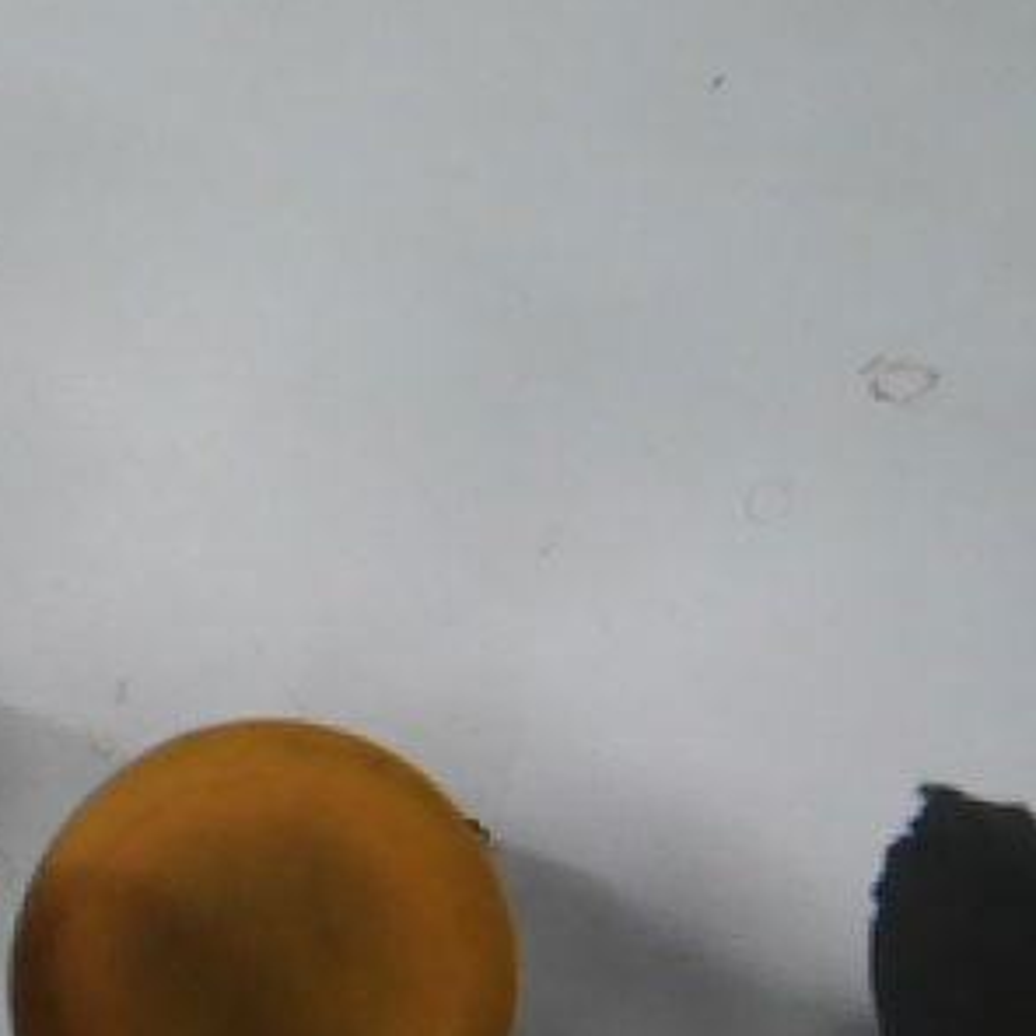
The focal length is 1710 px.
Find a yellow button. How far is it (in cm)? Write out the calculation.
Location: (264, 974)
Edge pixels: (12, 981), (519, 981)
Span in pixels = 519 − 12 = 507 px
Actual span ≈ 3.9 cm
Distance from the camera = focal length × actual span / span in pixels = 1710 × 3.9 / 507 = 13.2 cm
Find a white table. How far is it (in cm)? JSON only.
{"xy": [530, 176], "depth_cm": 22.9}
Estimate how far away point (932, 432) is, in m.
0.218
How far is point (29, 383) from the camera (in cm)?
22.2
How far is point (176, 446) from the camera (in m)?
0.219
